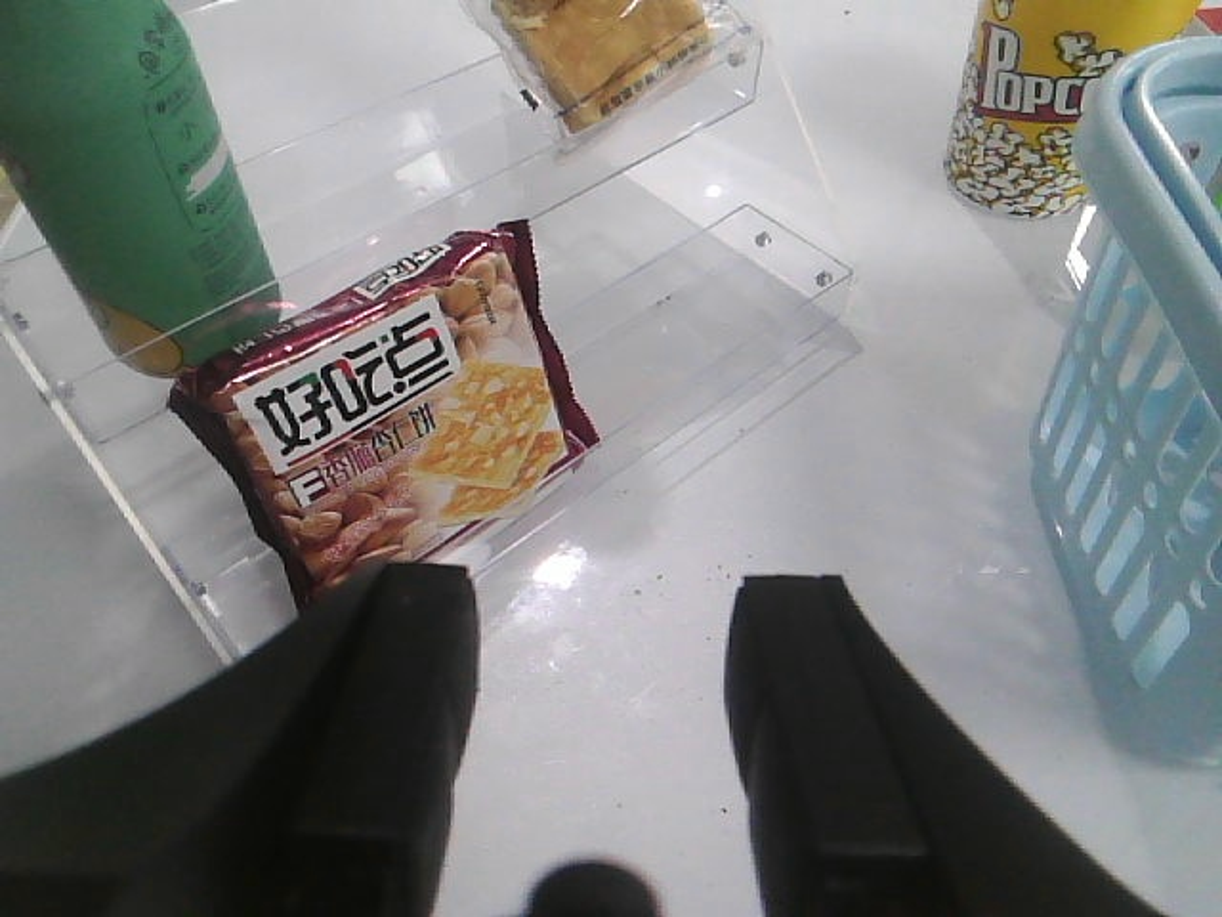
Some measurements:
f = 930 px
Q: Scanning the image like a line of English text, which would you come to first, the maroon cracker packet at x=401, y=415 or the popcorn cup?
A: The maroon cracker packet.
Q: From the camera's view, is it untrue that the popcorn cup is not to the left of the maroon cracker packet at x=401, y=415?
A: No.
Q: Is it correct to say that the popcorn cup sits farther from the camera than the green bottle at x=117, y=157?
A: Yes.
